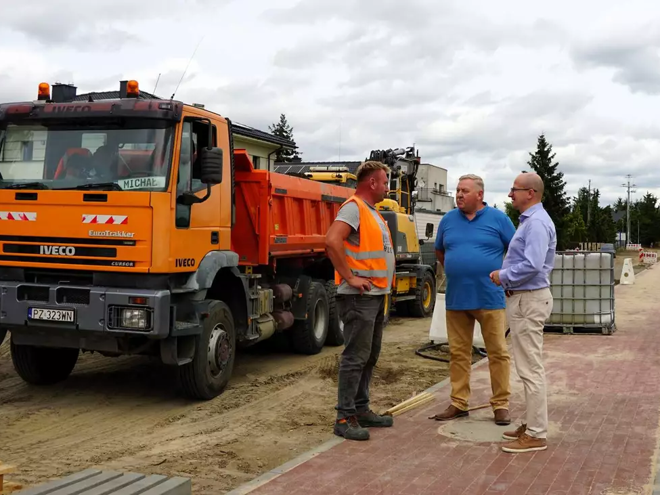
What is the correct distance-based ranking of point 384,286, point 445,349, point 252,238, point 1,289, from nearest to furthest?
1. point 384,286
2. point 1,289
3. point 252,238
4. point 445,349

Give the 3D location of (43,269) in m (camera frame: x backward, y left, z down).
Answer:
(-7.64, 2.88, 0.22)

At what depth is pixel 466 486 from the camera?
16.5 ft

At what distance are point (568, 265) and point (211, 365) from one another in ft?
25.4

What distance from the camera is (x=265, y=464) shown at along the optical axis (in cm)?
593

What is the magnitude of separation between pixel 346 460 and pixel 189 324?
2.68 m

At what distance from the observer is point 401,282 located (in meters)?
15.8

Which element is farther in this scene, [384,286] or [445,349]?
[445,349]

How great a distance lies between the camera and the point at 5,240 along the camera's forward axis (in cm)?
766

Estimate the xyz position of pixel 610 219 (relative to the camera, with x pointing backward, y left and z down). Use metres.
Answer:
(-78.59, -29.15, -2.89)

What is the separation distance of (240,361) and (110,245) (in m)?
4.05

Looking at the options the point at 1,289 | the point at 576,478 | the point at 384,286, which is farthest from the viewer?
the point at 1,289

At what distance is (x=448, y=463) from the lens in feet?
18.2

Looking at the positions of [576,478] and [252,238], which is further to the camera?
[252,238]

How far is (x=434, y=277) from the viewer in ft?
58.6

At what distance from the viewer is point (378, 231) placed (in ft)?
20.4

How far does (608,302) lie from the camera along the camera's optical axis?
13.3 m

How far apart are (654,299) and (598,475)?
658 inches

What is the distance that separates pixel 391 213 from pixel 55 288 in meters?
8.55

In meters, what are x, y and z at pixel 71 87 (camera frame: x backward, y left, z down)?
(-8.24, 2.80, -1.74)

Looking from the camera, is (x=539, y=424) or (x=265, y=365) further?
(x=265, y=365)

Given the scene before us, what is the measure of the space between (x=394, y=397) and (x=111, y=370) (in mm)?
3889

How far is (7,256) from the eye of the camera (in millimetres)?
7646
